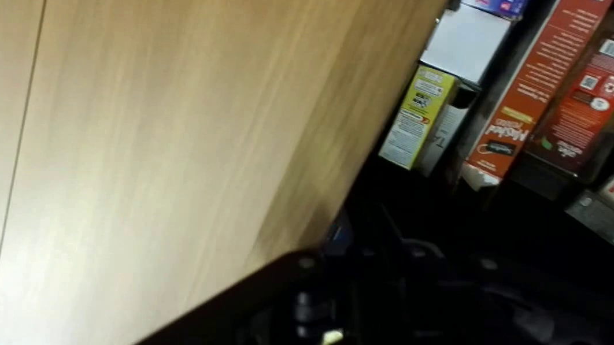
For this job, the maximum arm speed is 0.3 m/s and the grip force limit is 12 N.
Estimate the distance that separates the white box at x=466, y=43 and the point at x=495, y=25. 3.7cm
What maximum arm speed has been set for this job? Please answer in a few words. 0.3 m/s
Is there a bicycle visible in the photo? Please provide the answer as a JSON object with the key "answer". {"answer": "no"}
What's the distance from my viewpoint to the white box at x=466, y=43? 54.9cm
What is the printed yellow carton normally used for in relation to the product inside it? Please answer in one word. Packaging
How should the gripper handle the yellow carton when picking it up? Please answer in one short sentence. Grip it gently by its sides so that the carton is not crushed.
